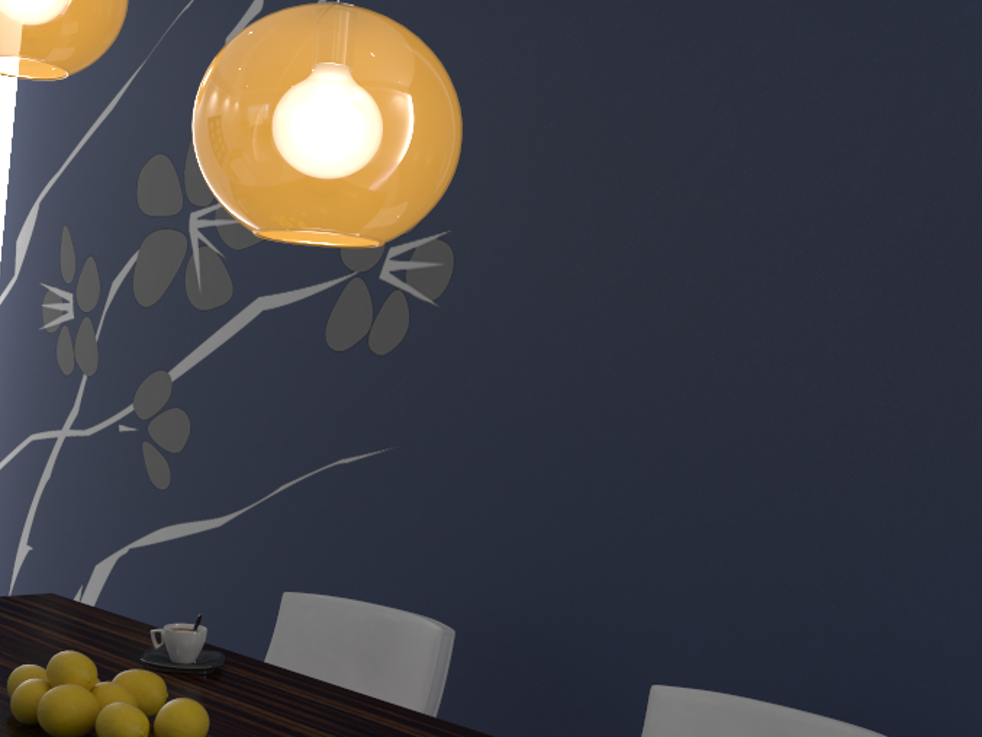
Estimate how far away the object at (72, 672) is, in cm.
197.2
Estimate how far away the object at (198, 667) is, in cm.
243.5
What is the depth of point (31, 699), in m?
1.936
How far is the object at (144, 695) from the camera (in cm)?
204.6
